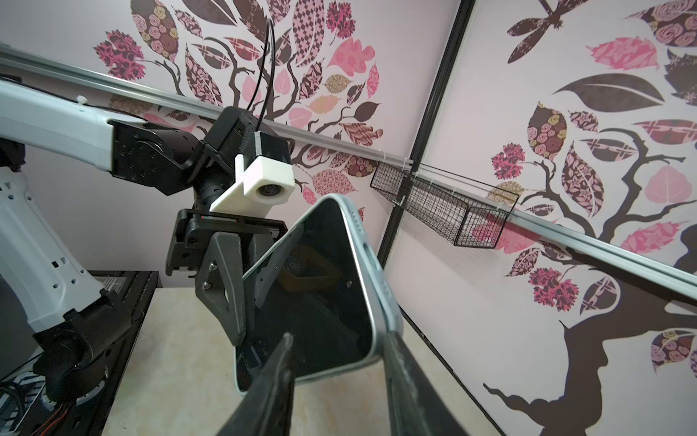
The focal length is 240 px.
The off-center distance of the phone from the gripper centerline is 0.013 meters left.
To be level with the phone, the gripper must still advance 0.030 meters.
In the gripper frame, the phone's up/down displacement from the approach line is 0.005 meters up.
